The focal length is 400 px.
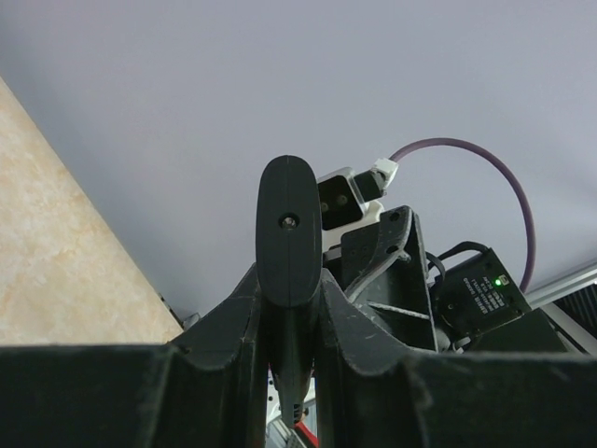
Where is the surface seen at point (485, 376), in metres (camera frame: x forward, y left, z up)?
(0.035, -0.016, -0.013)

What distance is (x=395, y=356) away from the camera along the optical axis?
0.251 ft

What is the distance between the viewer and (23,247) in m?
0.531

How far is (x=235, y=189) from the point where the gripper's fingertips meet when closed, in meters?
0.646

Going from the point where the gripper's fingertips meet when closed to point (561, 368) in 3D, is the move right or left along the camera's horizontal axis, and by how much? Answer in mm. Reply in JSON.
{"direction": "right", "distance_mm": 26}

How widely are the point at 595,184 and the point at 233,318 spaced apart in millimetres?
904

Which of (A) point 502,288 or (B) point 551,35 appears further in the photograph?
(B) point 551,35

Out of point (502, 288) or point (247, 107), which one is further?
point (247, 107)

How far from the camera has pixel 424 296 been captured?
0.247 meters

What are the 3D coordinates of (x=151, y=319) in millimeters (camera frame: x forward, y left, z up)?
(717, 264, -172)

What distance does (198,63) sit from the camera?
27.72 inches

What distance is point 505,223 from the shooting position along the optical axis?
0.803 metres

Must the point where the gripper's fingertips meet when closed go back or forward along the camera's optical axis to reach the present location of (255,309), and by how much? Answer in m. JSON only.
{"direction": "back", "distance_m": 0.046}

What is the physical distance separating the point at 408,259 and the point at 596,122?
0.708m

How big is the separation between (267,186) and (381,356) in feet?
0.146

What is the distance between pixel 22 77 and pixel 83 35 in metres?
0.141

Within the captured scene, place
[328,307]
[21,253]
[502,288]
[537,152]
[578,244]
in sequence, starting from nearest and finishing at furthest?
[328,307] → [502,288] → [21,253] → [537,152] → [578,244]

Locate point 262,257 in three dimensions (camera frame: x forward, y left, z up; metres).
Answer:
(0.088, 0.008, -0.007)

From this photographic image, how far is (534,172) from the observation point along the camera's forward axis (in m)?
0.768

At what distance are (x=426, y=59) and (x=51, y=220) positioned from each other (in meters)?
0.670

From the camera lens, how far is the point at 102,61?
0.703m

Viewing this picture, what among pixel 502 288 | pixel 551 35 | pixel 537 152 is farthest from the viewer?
pixel 537 152

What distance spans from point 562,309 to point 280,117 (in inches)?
111.68

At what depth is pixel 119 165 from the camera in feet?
2.502

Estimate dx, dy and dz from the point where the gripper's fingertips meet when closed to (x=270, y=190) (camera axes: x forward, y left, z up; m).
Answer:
(-0.056, 0.004, 0.027)

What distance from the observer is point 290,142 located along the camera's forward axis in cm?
74.9
